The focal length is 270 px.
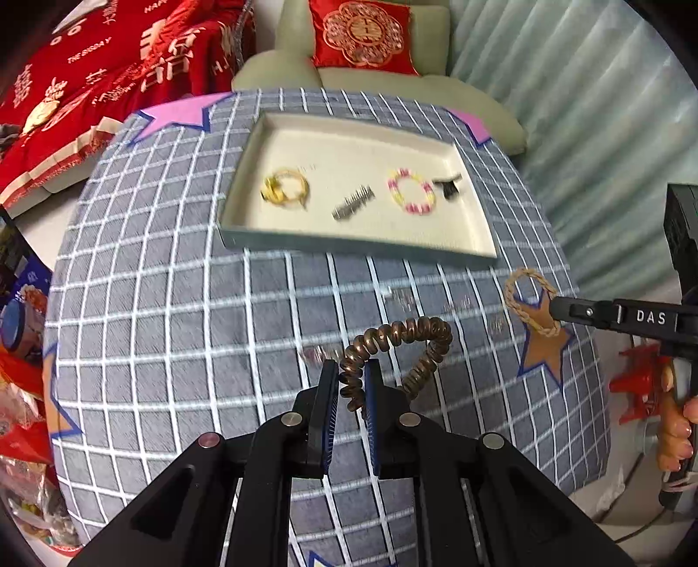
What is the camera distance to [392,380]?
223 mm

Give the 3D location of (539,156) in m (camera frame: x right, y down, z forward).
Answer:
(0.669, -0.507, 0.688)

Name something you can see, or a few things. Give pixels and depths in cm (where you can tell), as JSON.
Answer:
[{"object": "metal comb clip", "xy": [353, 204], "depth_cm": 27.7}, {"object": "black clip", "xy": [449, 185], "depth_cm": 31.6}, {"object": "brown spiral hair tie", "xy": [405, 344]}, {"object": "pale sofa", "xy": [278, 65]}, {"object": "cream tray", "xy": [468, 244], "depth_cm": 30.4}, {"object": "pink-yellow bead bracelet", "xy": [411, 191]}]

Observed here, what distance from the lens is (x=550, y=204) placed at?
27.27 inches

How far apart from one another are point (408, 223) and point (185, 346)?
0.258 metres

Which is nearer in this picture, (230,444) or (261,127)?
(230,444)

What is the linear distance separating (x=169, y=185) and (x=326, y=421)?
12.70 inches

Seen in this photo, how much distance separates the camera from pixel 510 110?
760 mm

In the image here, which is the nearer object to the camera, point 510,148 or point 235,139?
point 235,139

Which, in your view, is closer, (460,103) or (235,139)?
(235,139)

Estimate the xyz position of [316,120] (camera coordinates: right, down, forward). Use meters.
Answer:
(-0.049, -0.242, 0.307)

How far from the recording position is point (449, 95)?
0.729 metres

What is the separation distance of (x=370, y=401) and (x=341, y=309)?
15.1cm

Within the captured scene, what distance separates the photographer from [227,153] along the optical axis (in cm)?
28.3

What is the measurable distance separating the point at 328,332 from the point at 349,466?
4.54 inches

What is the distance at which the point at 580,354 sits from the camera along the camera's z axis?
29.4cm

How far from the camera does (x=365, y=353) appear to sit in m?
0.127

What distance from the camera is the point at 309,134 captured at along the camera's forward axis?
1.053 ft
